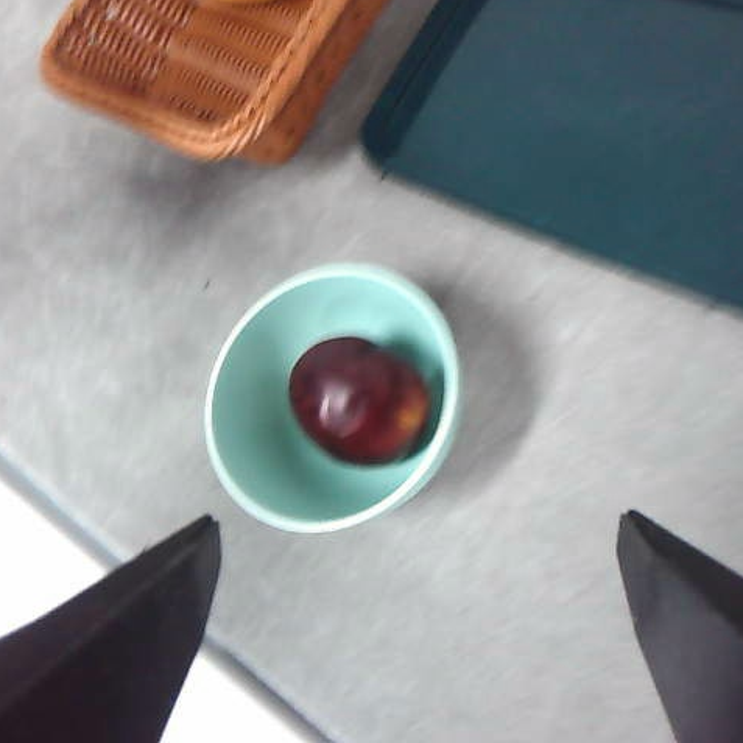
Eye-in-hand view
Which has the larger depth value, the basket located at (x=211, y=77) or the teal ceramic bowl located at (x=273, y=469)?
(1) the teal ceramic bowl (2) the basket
2
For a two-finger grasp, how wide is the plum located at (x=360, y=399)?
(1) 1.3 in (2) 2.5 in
2
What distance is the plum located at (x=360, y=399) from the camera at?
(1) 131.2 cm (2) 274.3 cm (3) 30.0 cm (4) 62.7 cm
3
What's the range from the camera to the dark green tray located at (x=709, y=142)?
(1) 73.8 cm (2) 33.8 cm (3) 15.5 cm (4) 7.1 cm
2
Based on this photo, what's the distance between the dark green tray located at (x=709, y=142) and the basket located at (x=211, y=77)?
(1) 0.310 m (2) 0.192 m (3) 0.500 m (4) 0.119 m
1
